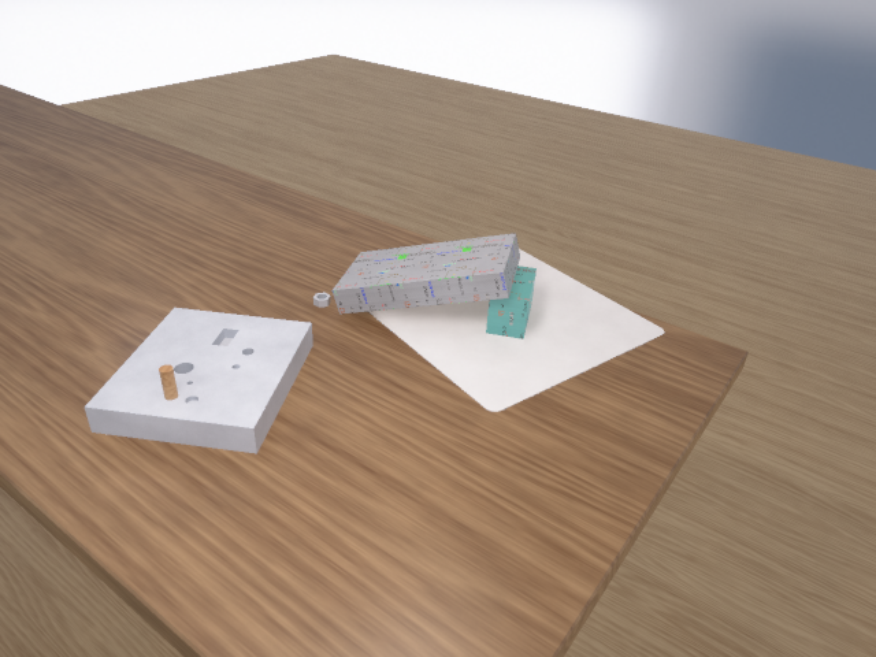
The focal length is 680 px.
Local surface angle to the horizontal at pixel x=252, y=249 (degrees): 0
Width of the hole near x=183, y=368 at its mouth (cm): 1.9
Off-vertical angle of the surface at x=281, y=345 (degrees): 90
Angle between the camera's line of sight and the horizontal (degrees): 32
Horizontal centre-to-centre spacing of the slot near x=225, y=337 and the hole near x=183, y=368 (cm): 6.4
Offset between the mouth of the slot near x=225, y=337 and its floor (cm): 1.2
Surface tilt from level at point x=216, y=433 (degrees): 90
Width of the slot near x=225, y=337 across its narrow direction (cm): 1.8
